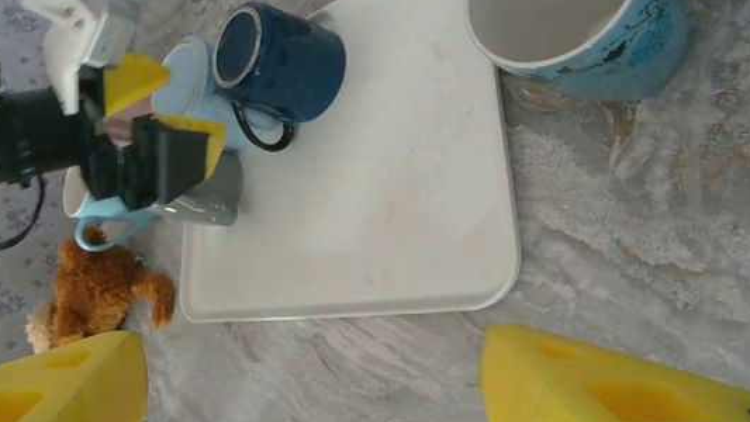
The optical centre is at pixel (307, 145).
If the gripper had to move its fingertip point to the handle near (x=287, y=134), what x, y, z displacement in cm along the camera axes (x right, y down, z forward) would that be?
(-1.9, -4.6, 40.7)
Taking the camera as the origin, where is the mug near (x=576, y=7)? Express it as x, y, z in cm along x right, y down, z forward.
(15.0, -7.7, 30.4)
